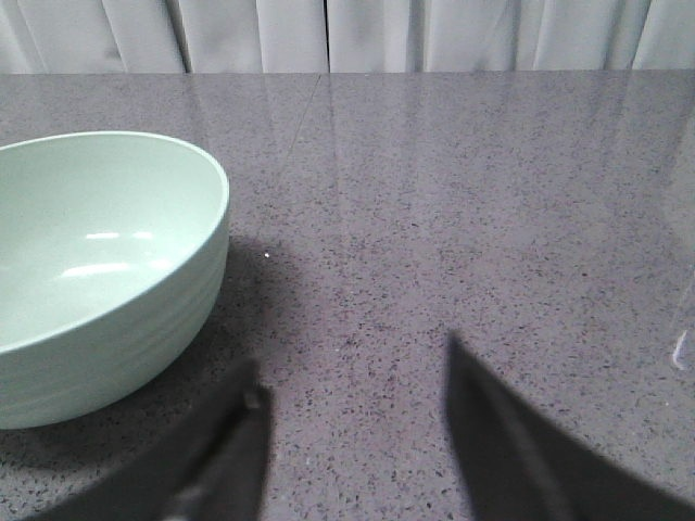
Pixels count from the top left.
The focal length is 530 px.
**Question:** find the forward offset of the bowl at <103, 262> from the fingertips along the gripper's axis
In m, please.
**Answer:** 0.240

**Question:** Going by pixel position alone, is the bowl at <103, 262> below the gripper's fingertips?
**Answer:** no

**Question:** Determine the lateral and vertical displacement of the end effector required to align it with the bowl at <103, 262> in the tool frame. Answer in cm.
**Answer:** left: 16.8, down: 6.6

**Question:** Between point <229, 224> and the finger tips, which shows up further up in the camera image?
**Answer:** point <229, 224>

